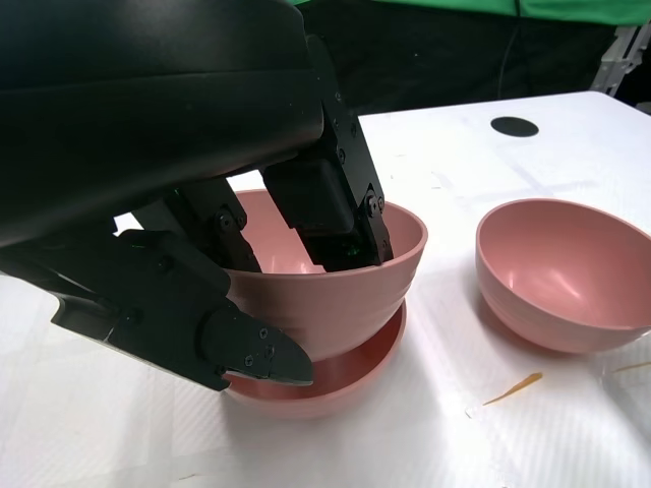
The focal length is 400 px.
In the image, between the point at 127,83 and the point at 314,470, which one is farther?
the point at 314,470

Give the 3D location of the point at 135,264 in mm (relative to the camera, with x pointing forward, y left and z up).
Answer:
(81, 39, -4)

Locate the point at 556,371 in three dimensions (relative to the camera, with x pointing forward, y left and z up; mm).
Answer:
(257, -145, -82)

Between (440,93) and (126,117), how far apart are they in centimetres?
85.8

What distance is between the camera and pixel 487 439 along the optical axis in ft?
0.739

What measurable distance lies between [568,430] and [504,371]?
4.6 centimetres

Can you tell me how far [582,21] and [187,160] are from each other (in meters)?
0.997

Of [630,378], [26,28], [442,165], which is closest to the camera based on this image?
[26,28]

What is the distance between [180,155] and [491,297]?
9.33 inches

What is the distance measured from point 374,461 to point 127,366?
16.8 cm

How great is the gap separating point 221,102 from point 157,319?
0.047 m

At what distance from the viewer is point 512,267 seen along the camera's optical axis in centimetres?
31.4

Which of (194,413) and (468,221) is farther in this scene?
(468,221)

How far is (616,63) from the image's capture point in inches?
34.15

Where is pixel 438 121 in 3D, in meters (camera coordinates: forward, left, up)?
(0.544, -0.146, 0.166)

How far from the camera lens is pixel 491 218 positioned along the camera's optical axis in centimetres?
29.2

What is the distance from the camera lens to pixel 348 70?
77.7cm

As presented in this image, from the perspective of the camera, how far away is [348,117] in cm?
11.5

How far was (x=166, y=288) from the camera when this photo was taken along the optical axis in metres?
0.087

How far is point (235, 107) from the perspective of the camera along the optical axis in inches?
2.85

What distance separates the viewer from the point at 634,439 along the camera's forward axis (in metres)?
0.224

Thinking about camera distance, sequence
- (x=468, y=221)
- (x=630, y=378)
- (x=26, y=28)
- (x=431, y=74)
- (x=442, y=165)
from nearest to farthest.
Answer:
(x=26, y=28), (x=630, y=378), (x=468, y=221), (x=442, y=165), (x=431, y=74)
